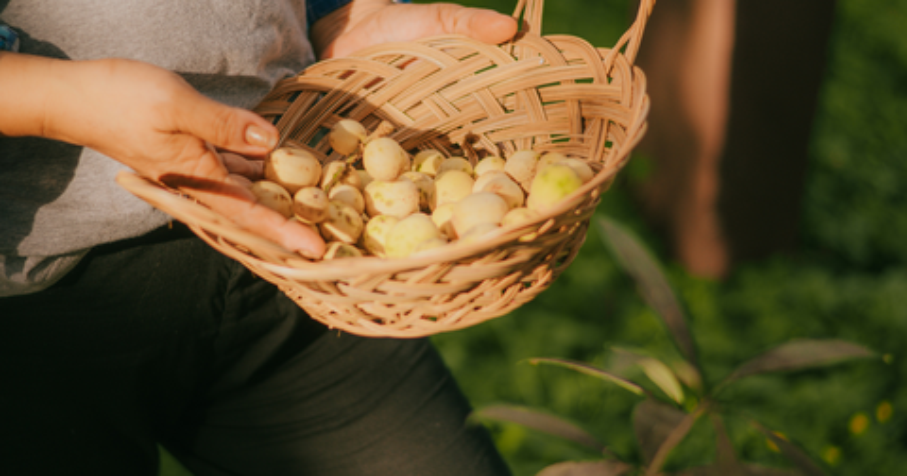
larger of pair the lansones fruit located at <410, 235> and the pile of fruit located at <410, 191>: The pile of fruit.
